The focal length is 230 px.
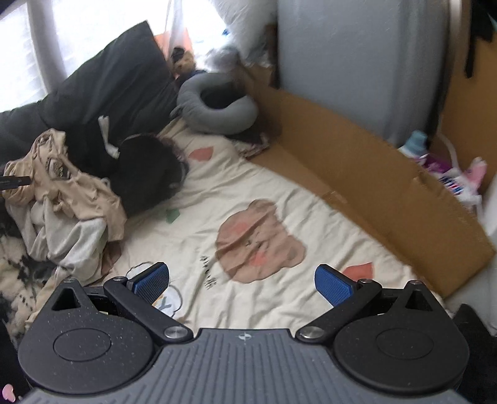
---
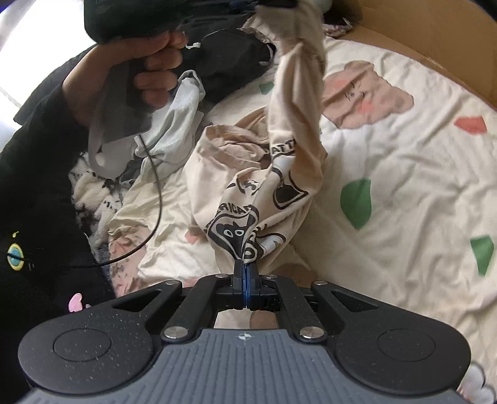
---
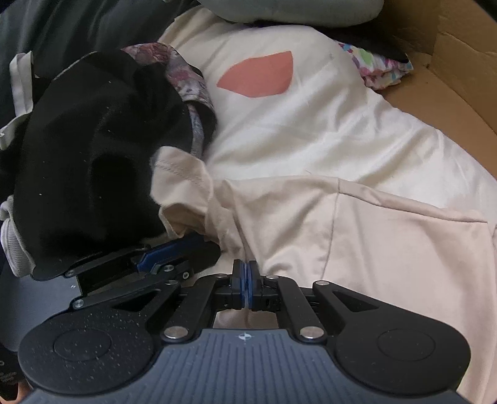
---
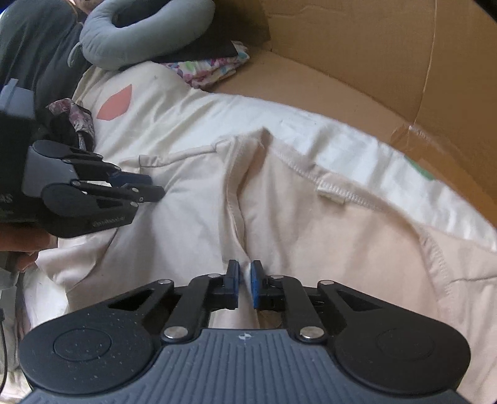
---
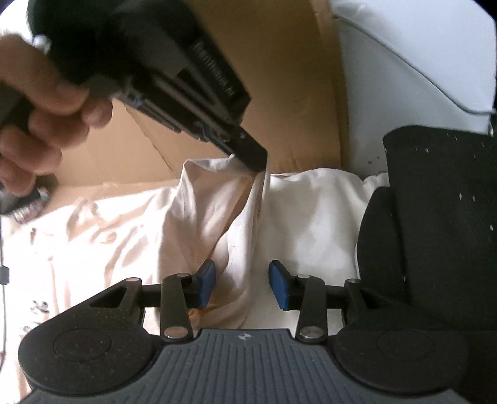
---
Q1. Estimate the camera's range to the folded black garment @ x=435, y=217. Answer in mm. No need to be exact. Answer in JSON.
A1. {"result_mm": 116}

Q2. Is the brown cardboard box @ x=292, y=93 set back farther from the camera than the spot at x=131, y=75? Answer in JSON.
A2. {"result": true}

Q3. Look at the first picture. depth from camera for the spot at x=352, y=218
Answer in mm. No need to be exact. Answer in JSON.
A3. {"result_mm": 574}

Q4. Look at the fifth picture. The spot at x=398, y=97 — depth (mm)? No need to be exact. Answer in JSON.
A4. {"result_mm": 187}

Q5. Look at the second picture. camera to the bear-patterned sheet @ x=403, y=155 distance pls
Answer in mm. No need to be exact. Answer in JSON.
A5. {"result_mm": 297}

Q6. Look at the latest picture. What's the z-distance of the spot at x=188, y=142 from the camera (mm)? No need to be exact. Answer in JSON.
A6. {"result_mm": 304}

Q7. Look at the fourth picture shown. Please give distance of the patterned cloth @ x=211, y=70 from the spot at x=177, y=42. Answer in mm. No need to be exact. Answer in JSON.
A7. {"result_mm": 83}

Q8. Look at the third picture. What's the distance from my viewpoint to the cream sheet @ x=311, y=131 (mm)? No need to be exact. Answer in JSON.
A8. {"result_mm": 193}

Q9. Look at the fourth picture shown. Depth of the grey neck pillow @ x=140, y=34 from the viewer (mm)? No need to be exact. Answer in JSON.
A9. {"result_mm": 274}

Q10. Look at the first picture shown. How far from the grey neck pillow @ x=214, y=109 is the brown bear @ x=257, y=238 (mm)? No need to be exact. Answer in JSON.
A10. {"result_mm": 497}

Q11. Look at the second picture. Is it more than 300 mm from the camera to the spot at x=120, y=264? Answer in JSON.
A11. {"result": true}

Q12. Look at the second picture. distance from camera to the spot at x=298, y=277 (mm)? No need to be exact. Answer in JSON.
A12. {"result_mm": 297}

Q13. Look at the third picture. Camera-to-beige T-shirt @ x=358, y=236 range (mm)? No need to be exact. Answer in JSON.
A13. {"result_mm": 149}

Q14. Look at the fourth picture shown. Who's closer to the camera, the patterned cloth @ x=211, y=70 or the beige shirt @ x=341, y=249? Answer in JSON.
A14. {"result": "beige shirt"}

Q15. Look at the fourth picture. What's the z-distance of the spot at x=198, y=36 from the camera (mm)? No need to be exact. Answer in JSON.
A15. {"result_mm": 328}

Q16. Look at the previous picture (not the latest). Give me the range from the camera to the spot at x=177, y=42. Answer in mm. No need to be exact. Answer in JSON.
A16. {"result_mm": 311}

